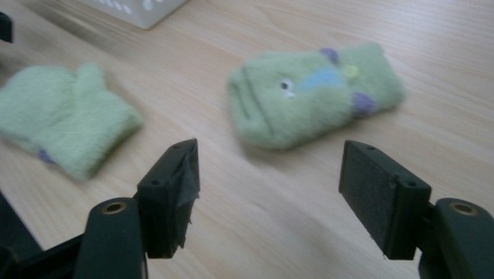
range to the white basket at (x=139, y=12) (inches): 9.3
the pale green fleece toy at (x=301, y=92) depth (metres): 0.157
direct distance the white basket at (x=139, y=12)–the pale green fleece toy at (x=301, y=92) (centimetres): 18.1
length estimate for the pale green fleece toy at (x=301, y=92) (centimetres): 11.1
